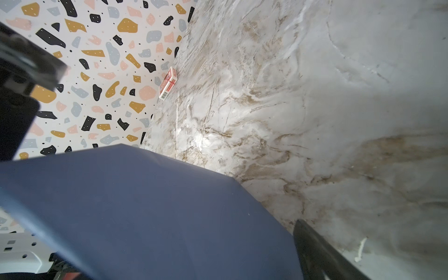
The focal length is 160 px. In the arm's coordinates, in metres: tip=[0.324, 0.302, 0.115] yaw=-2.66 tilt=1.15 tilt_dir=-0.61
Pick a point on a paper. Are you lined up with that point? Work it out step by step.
Paper: at (145, 213)
Where the gripper would land, going straight down: (218, 227)
Offset right in the image ≈ -0.003 m
Offset up in the image ≈ 0.006 m
Image right, in the arm's axes = (cos(yaw), sin(yaw)) = (cos(-2.66), sin(-2.66)) = (-0.886, -0.463)
Image up, in the arm's axes = (-sin(yaw), cos(yaw)) = (0.463, -0.886)
Move = offset right × image right + offset up × image up = -0.003 × (-0.886, -0.463) + 0.006 × (0.463, -0.886) = (0.005, -0.004) m
Goal = tip + move = (0.324, 0.302) + (0.005, -0.004) = (0.329, 0.298) m
Length of the move = √(0.005² + (-0.004)²) = 0.006 m
Lined up (within 0.02 m)? 0.006 < 0.02, so yes
